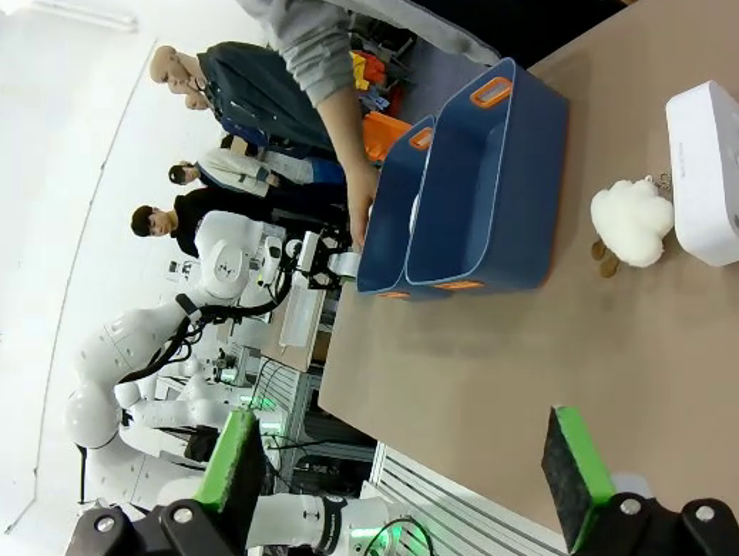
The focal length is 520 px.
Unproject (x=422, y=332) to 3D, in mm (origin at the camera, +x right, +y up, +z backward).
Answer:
(83, -87, -814)

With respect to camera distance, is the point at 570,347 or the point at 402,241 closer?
the point at 570,347

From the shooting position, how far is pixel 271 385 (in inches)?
103.09

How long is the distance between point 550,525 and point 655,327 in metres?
0.22

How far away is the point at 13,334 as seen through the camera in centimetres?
379.3

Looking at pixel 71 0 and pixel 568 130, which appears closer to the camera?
pixel 568 130

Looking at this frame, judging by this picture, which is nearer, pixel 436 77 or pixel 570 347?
pixel 570 347

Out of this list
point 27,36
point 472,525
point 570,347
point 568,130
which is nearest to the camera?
point 570,347

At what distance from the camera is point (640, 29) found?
0.48 metres

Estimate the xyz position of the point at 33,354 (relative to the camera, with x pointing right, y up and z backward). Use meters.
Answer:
(-2.981, -0.670, -3.878)

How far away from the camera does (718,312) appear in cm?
33.9

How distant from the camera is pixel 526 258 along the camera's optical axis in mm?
542

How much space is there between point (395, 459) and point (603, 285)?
2.562 feet

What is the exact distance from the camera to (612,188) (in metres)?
0.45

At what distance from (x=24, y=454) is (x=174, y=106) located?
3.51m

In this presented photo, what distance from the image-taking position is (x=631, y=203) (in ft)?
1.37

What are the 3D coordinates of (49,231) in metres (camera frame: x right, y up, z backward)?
(-2.831, 0.406, -3.952)

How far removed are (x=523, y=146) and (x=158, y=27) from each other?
15.332 ft

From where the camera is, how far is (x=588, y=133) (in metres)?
0.55

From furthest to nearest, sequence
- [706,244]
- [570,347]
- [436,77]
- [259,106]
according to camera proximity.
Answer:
[436,77] > [259,106] > [570,347] > [706,244]

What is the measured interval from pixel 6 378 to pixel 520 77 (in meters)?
4.80

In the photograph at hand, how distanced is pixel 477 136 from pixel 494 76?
5.32 inches

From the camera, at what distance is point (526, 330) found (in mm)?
571
